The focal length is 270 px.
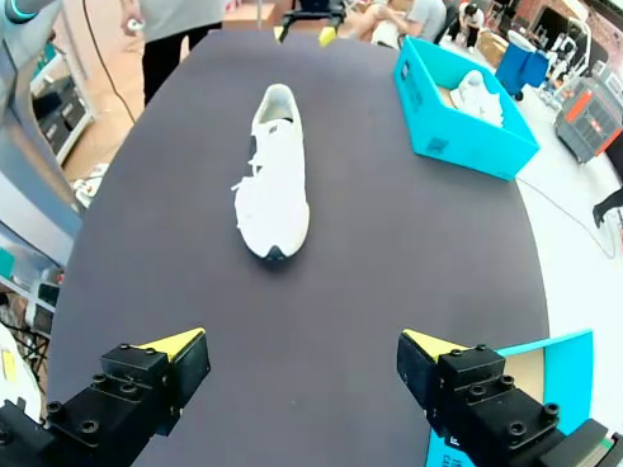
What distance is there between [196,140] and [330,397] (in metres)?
0.51

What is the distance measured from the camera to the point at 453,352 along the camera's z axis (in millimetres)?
77

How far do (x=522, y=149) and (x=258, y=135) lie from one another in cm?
56.4

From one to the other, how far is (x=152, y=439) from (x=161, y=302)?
214mm

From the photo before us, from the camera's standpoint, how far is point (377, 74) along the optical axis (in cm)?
67.4

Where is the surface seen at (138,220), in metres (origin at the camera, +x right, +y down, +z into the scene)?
(-0.296, -0.024, 0.391)

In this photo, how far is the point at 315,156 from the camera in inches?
19.25

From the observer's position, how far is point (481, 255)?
0.44m

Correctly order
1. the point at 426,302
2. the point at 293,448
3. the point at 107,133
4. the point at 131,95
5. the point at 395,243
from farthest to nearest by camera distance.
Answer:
the point at 131,95, the point at 107,133, the point at 395,243, the point at 426,302, the point at 293,448

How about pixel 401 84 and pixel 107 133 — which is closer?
pixel 401 84

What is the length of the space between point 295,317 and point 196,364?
27.6 cm

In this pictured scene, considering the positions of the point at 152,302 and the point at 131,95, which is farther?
the point at 131,95

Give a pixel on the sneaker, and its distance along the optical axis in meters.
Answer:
(272, 179), 0.352 meters

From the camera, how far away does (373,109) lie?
0.58 meters

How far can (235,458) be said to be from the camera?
10.00 inches

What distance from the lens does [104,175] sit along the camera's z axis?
1.388 feet

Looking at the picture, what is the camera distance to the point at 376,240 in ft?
1.40

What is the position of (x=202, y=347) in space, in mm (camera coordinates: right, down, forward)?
(-45, 47, 98)
